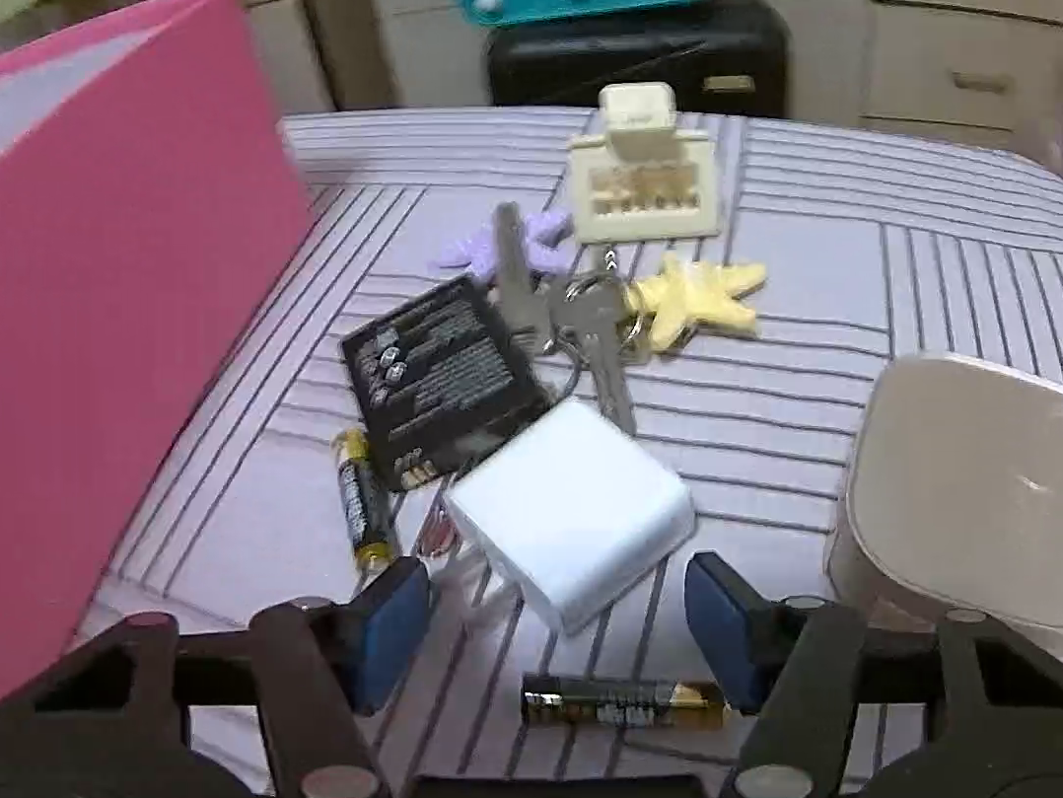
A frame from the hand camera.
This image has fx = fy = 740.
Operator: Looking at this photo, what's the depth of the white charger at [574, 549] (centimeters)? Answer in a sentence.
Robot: The z-distance from the camera to the white charger at [574, 549] is 15.7 centimeters.
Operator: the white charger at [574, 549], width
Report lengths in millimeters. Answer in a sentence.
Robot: A grasp on the white charger at [574, 549] requires a jaw opening of about 44 millimeters.
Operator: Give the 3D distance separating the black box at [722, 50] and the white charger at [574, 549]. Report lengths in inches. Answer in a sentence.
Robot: The real-world distance between the black box at [722, 50] and the white charger at [574, 549] is approximately 28.7 inches.
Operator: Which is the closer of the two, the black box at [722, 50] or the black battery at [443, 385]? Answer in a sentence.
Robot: Between the black box at [722, 50] and the black battery at [443, 385], the one that comes first in depth is the black battery.
